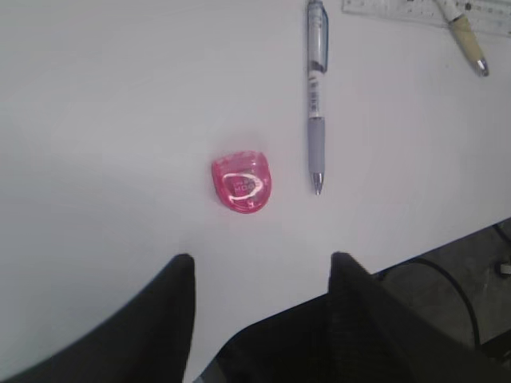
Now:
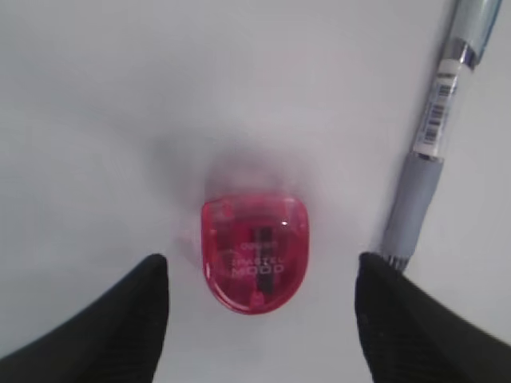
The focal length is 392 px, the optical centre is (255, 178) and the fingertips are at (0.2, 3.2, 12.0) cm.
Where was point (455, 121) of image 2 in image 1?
[324, 99]
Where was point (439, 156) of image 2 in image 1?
[321, 116]
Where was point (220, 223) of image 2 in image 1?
[222, 169]
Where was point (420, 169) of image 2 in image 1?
[314, 125]
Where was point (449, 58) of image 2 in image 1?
[311, 70]
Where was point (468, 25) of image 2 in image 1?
[315, 54]
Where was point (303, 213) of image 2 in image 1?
[263, 157]
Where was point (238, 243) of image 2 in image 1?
[233, 177]
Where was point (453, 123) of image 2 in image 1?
[323, 100]
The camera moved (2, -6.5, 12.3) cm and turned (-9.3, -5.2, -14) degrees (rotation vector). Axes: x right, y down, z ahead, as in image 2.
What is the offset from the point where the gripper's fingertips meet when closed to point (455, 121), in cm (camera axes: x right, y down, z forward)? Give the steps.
In image 1: (324, 99)
Lens distortion: small
Without the rotation = (324, 99) rotated by (9.3, 5.2, 14) degrees = (392, 53)
Shift in y = 53 − 121 = -68 px
Pixels from centre = 53 − 178 = -125 px
Depth = (focal length × move down − pixels from centre × move ahead) / shift = (392 × (-6.5) − (-125) × 12.3) / (-68) = (-2548 − (-1537.5)) / (-68) = -1010.5 / (-68) = 14.9 cm
Right of the camera = (x − centre x) × depth / focal length = (455 − 255) × 14.9 / 392 = 7.6 cm
Down from the camera = (y − centre y) × depth / focal length = (121 − 178) × 14.9 / 392 = -2.2 cm
Offset = (right, down, depth) − fingertips = (7.6, -2.2, 14.9) − (0.2, 3.2, 12.0) = (7.4, -5.4, 2.9) cm
Between the fingers? no
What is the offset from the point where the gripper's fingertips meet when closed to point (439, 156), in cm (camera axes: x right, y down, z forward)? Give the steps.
In image 1: (321, 116)
Lens distortion: small
Without the rotation = (321, 116) rotated by (9.3, 5.2, 14) degrees = (383, 71)
Shift in y = 71 − 156 = -85 px
Pixels from centre = 71 − 178 = -107 px
Depth = (focal length × move down − pixels from centre × move ahead) / shift = (392 × (-6.5) − (-107) × 12.3) / (-85) = (-2548 − (-1316.1)) / (-85) = -1231.9 / (-85) = 14.5 cm
Right of the camera = (x − centre x) × depth / focal length = (439 − 255) × 14.5 / 392 = 6.8 cm
Down from the camera = (y − centre y) × depth / focal length = (156 − 178) × 14.5 / 392 = -0.8 cm
Offset = (right, down, depth) − fingertips = (6.8, -0.8, 14.5) − (0.2, 3.2, 12.0) = (6.6, -4.0, 2.5) cm
Between the fingers? no
